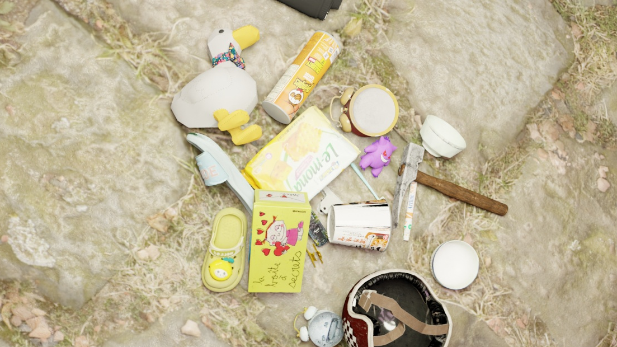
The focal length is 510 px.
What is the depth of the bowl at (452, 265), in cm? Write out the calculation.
Opposite edges: (454, 240), (454, 290)
Real size across the line of sight ≈ 12.0 cm
Size in the image = 290 - 240 = 50 px
Depth = focal length · real size / size in the image = 510 · 12.0 / 50 = 122.4 cm
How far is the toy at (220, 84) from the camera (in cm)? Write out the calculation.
Opposite edges: (238, 28), (238, 145)
Real size across the line of sight ≈ 25.6 cm
Size in the image = 145 - 28 = 117 px
Depth = focal length · real size / size in the image = 510 · 25.6 / 117 = 111.6 cm
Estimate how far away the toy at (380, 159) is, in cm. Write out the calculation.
Opposite edges: (388, 137), (361, 168)
Real size across the line of sight ≈ 9.7 cm
Size in the image = √((388 - 361)² + (168 - 137)²) = 41 px
Depth = focal length · real size / size in the image = 510 · 9.7 / 41 = 120.7 cm
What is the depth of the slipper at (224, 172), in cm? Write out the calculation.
Opposite edges: (188, 133), (250, 215)
Real size across the line of sight ≈ 22.5 cm
Size in the image = √((250 - 188)² + (215 - 133)²) = 103 px
Depth = focal length · real size / size in the image = 510 · 22.5 / 103 = 111.4 cm
